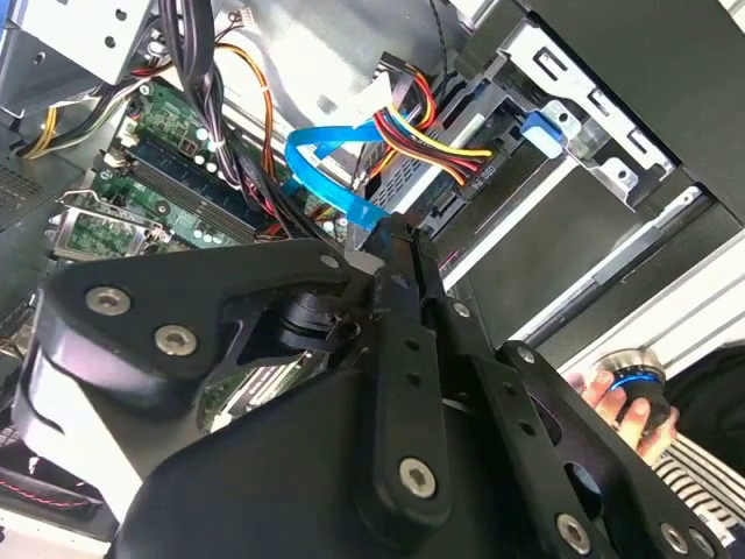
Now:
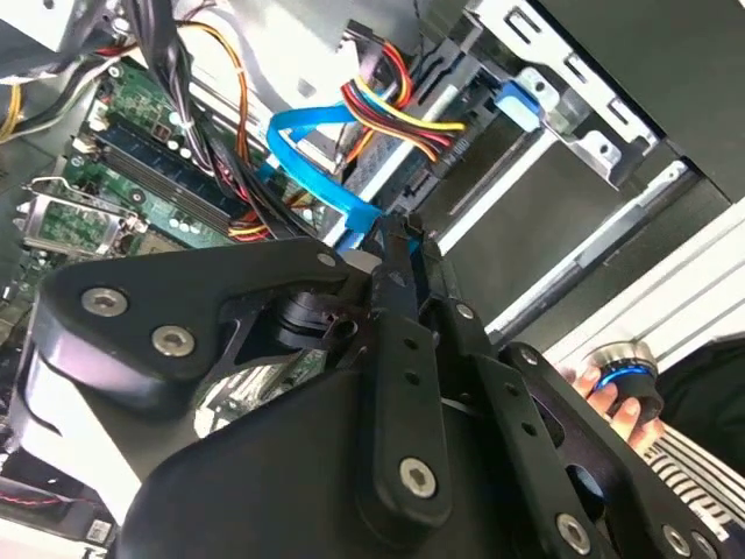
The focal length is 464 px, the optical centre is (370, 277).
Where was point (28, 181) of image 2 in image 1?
[60, 194]
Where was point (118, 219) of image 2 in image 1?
[143, 230]
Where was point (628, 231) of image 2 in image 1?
[644, 251]
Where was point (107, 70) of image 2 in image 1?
[138, 89]
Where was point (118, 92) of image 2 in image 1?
[147, 109]
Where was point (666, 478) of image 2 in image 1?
[672, 481]
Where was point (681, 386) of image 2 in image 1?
[687, 392]
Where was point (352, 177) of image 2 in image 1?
[377, 194]
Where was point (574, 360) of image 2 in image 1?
[583, 366]
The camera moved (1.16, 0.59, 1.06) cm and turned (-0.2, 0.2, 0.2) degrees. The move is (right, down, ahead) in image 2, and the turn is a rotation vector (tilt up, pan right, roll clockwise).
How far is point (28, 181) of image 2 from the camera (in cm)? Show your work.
Same point in image 1: (60, 194)
Lens distortion: small
Without the rotation = (60, 194) rotated by (0.2, -0.2, -0.2) degrees = (57, 193)
Disparity in x = 57 - 28 = 29 px
Pixels from centre = 57 - 370 = -313 px
Depth = (focal length × move right - pixels from centre × move ahead) / disparity = (464 × 1.16 - (-313) × 1.06) / 29 = (538.24 - (-331.78)) / 29 = 870.02 / 29 = 30.0 cm
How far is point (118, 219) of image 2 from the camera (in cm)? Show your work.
Same point in image 1: (143, 230)
Lens distortion: small
Without the rotation = (143, 230) rotated by (0.2, -0.2, -0.2) degrees = (141, 229)
Disparity in x = 141 - 118 = 23 px
Pixels from centre = 141 - 370 = -229 px
Depth = (focal length × move right - pixels from centre × move ahead) / disparity = (464 × 1.16 - (-229) × 1.06) / 23 = (538.24 - (-242.74)) / 23 = 780.98 / 23 = 34.0 cm
